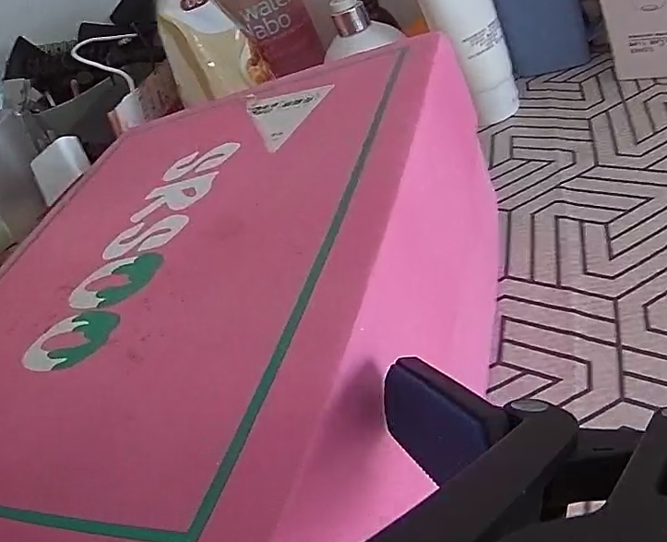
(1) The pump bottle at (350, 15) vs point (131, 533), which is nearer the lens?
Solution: point (131, 533)
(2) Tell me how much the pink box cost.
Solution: I can't tell the price of the box from this photo.
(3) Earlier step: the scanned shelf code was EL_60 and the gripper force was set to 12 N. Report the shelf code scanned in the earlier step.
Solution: EL_60
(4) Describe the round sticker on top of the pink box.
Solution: The sticker is triangular, not round.
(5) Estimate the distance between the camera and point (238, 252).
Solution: 0.202 m
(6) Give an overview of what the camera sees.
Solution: A large pink box with a green border line and white and green lettering fills much of the view, with a dark gripper at the lower right. Behind it are several bottles, a white tube and other clutter. The surface to the right has a geometric pattern of dark lines on a pale background.
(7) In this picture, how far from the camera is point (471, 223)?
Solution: 0.280 m
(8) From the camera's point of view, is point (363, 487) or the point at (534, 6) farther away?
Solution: the point at (534, 6)
